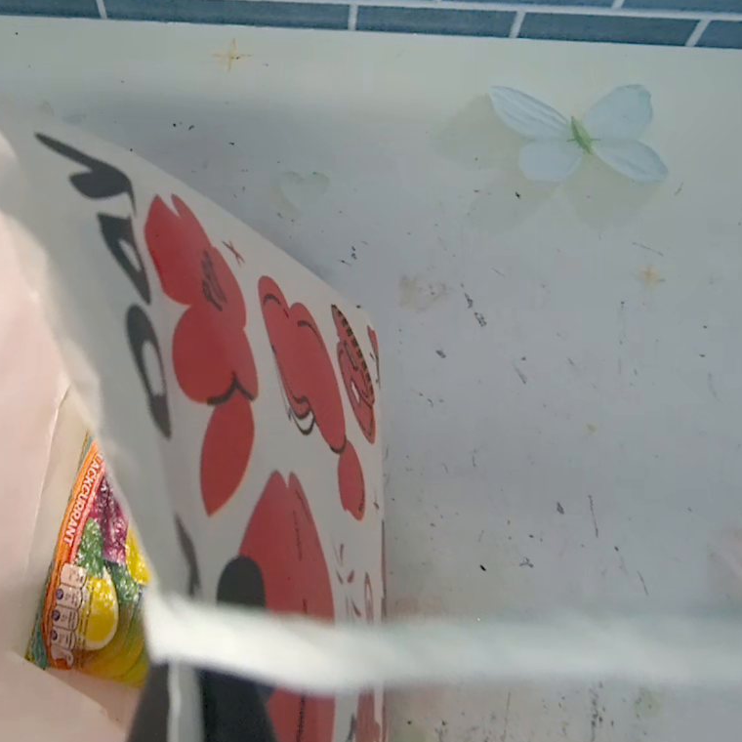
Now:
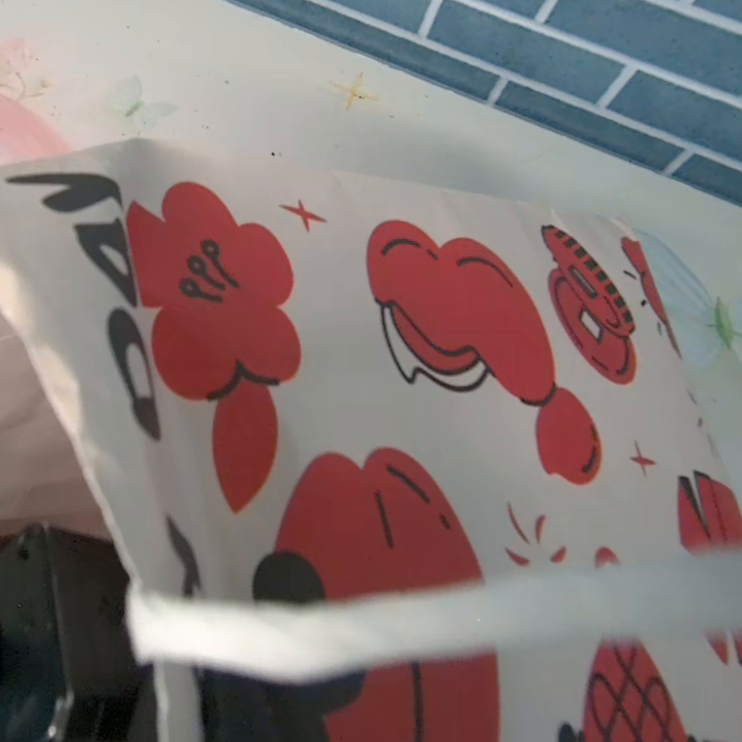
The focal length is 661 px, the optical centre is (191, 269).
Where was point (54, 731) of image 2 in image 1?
moved
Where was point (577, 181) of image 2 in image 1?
[433, 65]
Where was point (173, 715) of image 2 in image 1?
on the gripper
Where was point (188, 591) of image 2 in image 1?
on the gripper
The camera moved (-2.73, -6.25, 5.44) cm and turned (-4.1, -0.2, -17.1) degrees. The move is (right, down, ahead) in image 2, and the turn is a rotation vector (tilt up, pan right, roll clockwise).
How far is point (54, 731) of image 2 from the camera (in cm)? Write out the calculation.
Match in image 1: it moved, so can't triangulate
Depth by eye: about 8.8 cm
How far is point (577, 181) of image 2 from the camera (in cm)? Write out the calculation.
Match in image 1: (433, 65)
Lens distortion: small, but non-square pixels can throw off triangulation
Depth by eye: about 42.2 cm
